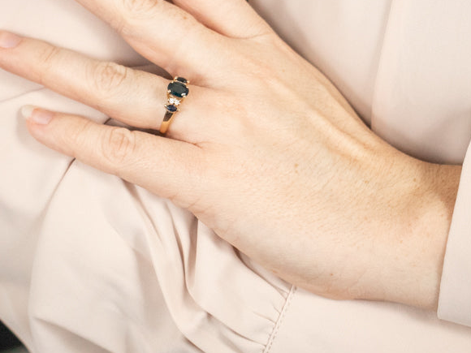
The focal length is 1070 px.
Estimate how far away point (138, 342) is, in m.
0.371
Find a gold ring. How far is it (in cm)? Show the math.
Position in the image: (174, 101)
Edges: (161, 135), (182, 78)
Span in pixels = sqrt((182 - 161)^2 + (135 - 78)^2) = 61 px
Actual span: about 2.0 cm
Depth = focal length * actual span / span in pixels = 1070 * 2.0 / 61 = 35.1 cm
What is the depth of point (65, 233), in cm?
35.4
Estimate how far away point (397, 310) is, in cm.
36.6
